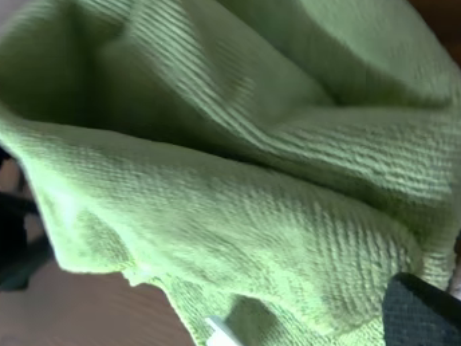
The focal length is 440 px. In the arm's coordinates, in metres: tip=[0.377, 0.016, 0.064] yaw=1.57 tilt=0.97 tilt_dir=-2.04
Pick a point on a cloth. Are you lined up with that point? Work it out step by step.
Cloth: at (224, 103)
Going straight down, the gripper lands at: (273, 273)
Error right in the picture ≈ -0.011 m
Error up in the picture ≈ 0.045 m
Picture right, in the arm's axes = (cos(yaw), sin(yaw)) = (cos(1.57), sin(1.57)) = (0.001, 1.000)
Picture up, in the arm's axes = (-sin(yaw), cos(yaw)) = (-1.000, 0.001)
Move = error right × picture right + error up × picture up = -0.011 × (0.001, 1.000) + 0.045 × (-1.000, 0.001) = (-0.045, -0.011) m
Goal = tip + move = (0.377, 0.016) + (-0.045, -0.011) = (0.332, 0.005) m
Distance to move = √((-0.045)² + (-0.011)²) = 0.046 m
Lined up (within 0.02 m)? 0.046 ≥ 0.02, so no
